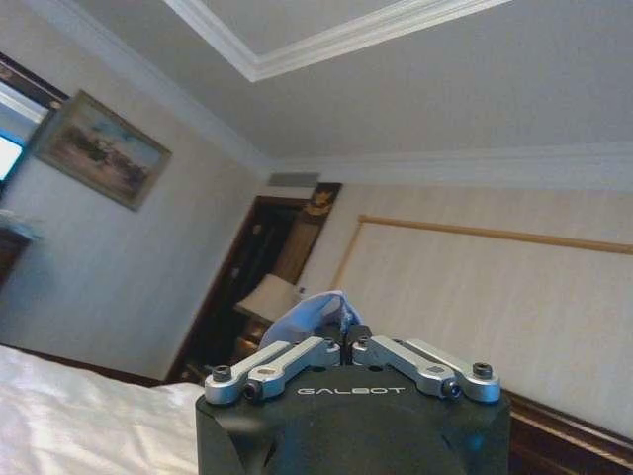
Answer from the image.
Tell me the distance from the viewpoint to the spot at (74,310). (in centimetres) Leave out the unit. 310.8
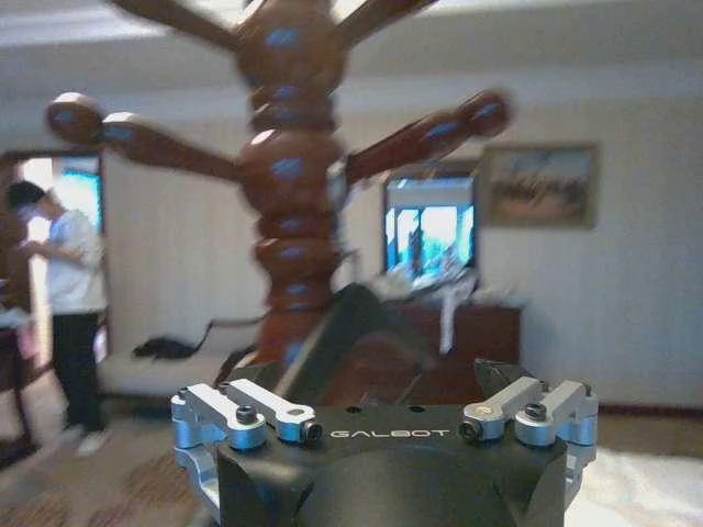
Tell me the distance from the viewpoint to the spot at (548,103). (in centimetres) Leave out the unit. 312.5
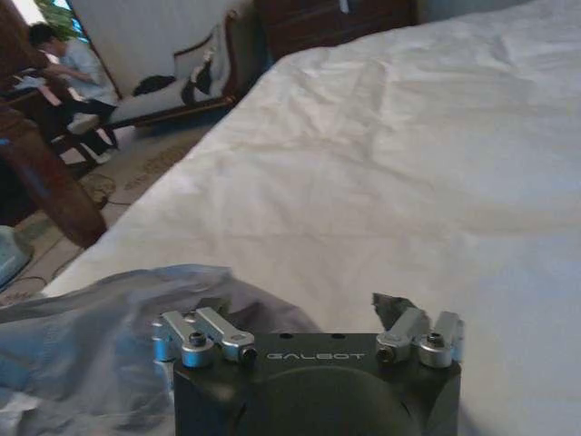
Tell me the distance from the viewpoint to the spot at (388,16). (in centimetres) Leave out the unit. 256.9
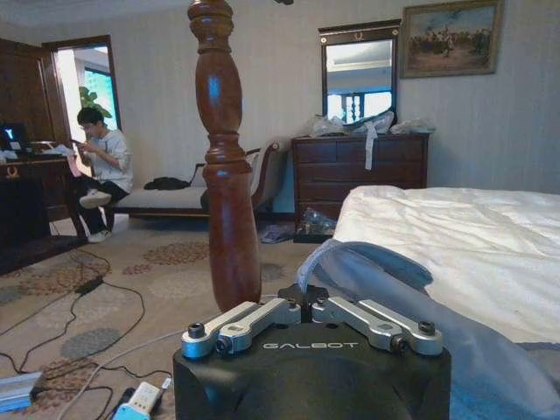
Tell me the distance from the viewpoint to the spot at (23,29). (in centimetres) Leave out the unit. 402.1
